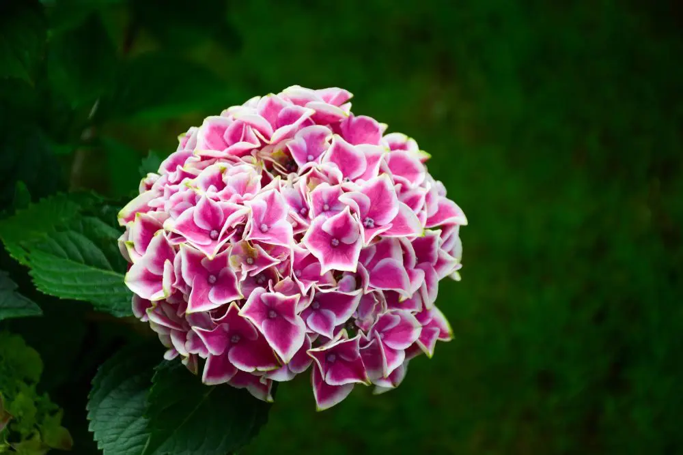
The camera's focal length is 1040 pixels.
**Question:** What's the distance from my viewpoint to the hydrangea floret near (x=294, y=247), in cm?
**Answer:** around 49 cm

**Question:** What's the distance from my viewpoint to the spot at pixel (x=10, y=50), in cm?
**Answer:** around 63 cm

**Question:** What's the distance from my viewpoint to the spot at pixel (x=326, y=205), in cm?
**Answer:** around 51 cm

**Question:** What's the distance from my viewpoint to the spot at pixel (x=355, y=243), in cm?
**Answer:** around 49 cm

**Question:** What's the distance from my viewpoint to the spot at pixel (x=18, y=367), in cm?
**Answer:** around 56 cm

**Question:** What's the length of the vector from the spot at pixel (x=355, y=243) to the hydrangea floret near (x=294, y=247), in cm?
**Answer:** around 3 cm

